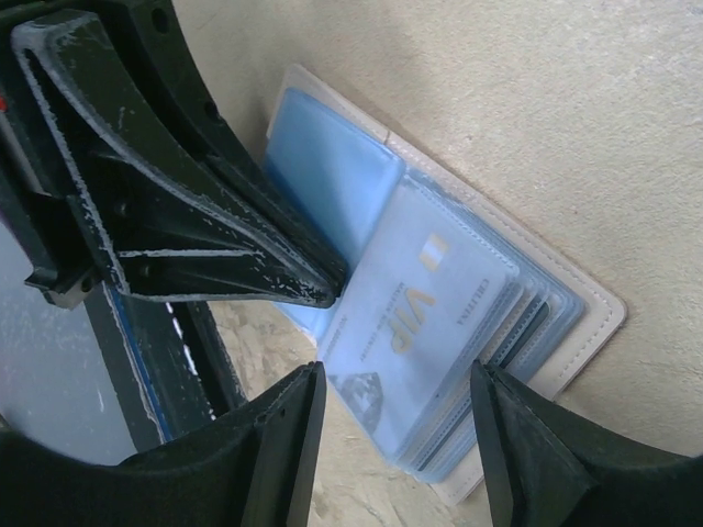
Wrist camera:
[INFO] more distant: the spot at pixel column 56, row 385 or the VIP card at column 414, row 318: the spot at pixel column 56, row 385
[INFO] measured depth of the spot at pixel column 455, row 273: 149 millimeters
[INFO] the spot at pixel column 564, row 260 camera depth: 141 millimeters
[INFO] estimated depth of the spot at pixel column 12, row 316: 525 millimeters
[INFO] distance between the VIP card at column 414, row 318 and the spot at pixel column 564, row 260: 53 millimeters
[INFO] the spot at pixel column 598, row 170 camera distance: 131 millimeters
[INFO] farther of the spot at pixel column 467, row 480 and the spot at pixel column 536, row 45: the spot at pixel column 467, row 480
